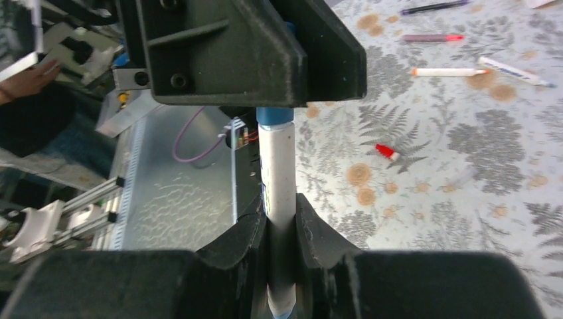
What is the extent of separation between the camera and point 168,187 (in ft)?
2.288

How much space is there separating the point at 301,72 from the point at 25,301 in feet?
0.191

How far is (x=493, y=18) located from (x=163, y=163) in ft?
2.500

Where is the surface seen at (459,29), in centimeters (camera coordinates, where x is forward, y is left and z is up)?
(49.9, -30.7, 23.4)

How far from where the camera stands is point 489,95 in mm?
423

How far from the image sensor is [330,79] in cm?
7.6

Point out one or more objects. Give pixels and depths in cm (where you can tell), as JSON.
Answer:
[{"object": "red-tipped pen", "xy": [432, 37], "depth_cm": 51.2}, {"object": "dark pen", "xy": [435, 7]}, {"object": "blue-tipped pen", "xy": [514, 70], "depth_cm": 41.3}, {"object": "red cap", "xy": [385, 151], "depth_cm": 45.3}, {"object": "white pen", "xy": [277, 173], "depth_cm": 10.0}, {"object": "orange-tipped pen", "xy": [445, 70], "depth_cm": 46.3}]

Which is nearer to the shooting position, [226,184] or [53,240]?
[226,184]

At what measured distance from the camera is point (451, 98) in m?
0.450

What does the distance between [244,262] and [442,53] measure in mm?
557

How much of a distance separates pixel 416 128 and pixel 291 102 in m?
0.445

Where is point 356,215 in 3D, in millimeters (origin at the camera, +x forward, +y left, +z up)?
(441, -112, -81)

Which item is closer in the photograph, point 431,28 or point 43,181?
point 431,28

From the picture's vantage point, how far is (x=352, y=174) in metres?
0.475

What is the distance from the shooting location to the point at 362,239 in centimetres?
42.1

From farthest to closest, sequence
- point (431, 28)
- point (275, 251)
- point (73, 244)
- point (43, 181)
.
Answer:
1. point (43, 181)
2. point (73, 244)
3. point (431, 28)
4. point (275, 251)

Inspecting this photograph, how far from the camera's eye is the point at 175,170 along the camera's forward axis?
2.346 feet

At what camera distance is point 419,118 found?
1.512ft
